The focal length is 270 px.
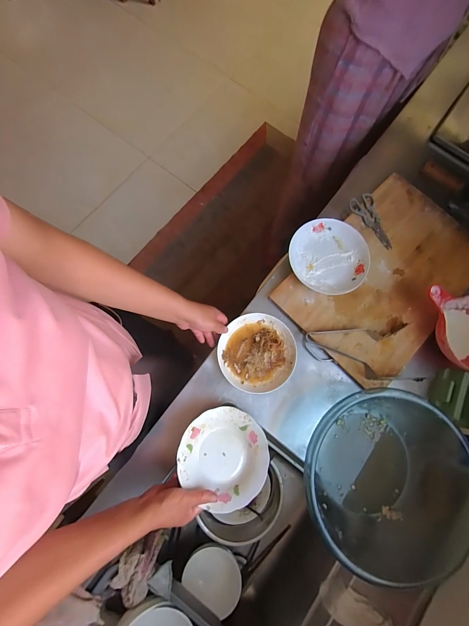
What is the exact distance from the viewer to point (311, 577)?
25.86 inches

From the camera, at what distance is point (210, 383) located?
24.09 inches

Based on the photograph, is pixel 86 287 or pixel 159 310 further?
pixel 159 310

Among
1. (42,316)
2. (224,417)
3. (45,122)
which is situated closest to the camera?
(42,316)

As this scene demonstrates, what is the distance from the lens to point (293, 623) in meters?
0.603

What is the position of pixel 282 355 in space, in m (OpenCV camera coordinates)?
(0.110, 0.096, 0.610)

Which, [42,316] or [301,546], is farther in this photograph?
[301,546]

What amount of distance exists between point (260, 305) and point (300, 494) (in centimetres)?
55.8

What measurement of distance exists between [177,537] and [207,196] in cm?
155.6

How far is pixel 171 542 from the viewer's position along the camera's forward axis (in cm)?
72.1

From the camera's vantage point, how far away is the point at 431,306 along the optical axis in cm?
62.8

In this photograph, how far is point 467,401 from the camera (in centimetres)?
59.8

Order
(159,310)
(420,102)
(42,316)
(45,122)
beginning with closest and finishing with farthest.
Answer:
(42,316) → (159,310) → (420,102) → (45,122)

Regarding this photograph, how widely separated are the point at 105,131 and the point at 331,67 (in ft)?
4.964

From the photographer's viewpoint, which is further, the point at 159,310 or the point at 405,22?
the point at 405,22

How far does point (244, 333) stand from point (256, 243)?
3.155 feet

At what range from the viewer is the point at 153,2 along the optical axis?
1.880 metres

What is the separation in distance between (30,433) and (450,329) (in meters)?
0.792

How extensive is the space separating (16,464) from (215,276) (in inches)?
49.69

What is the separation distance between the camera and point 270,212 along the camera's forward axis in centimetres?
149.4

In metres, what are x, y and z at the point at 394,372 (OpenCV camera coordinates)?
(0.360, 0.133, 0.602)

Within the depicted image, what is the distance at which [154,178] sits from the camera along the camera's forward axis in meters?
1.587

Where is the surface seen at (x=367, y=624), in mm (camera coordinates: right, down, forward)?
(254, 595, 509)
